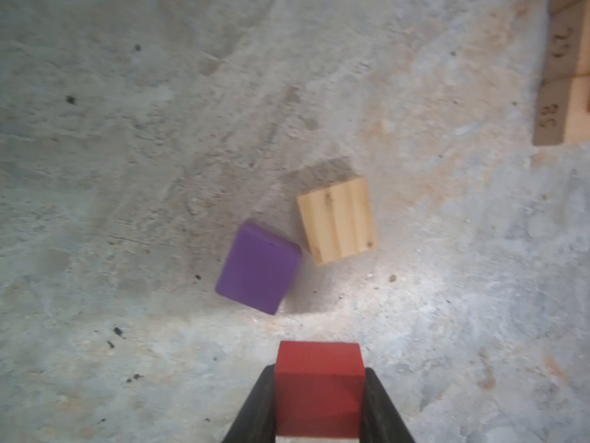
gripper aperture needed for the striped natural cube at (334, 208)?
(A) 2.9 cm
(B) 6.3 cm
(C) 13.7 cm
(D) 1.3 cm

A

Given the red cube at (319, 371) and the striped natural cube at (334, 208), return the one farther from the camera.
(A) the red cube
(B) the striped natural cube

B

